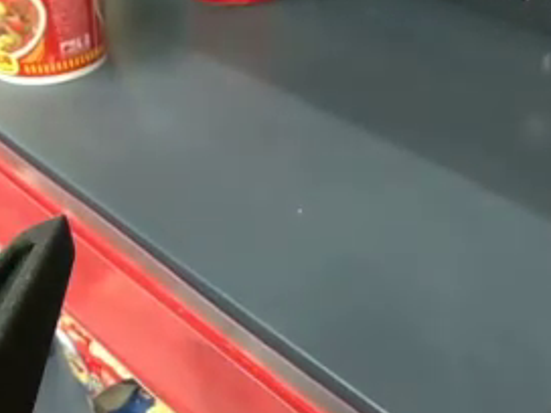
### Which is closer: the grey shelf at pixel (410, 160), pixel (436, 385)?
Pixel (436, 385)

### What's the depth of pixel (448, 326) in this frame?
~7.6 inches

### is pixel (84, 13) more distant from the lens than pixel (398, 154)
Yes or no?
Yes

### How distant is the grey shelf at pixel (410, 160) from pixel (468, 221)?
~1.6 inches

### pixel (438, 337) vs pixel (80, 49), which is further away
Pixel (80, 49)

